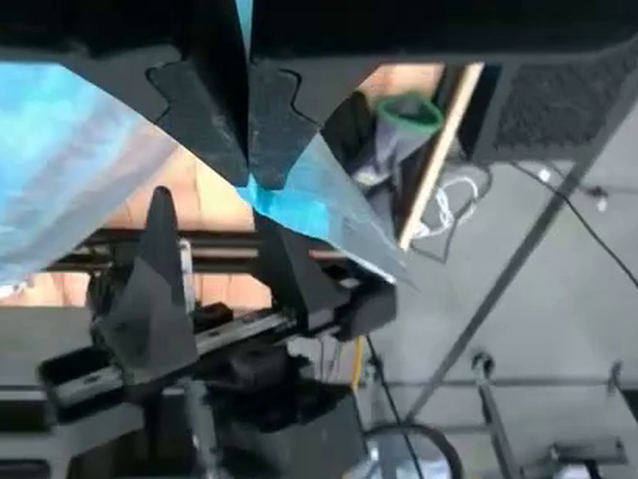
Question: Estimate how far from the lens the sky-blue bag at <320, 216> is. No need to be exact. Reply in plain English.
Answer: It's 5 inches away.

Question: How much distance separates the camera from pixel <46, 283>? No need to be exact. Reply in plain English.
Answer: Looks like 29 inches.

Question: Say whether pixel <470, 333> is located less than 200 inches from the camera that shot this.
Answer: Yes

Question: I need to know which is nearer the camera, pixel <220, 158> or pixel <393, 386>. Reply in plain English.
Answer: Going with pixel <220, 158>.

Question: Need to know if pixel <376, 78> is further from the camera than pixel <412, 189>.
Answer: No

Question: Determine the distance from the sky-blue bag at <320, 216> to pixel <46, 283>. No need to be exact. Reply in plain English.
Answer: About 29 inches, straight-line.

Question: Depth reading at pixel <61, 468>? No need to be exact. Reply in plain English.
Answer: Close to 36 inches.

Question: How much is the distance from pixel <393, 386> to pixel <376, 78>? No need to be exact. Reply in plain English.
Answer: Around 103 inches.

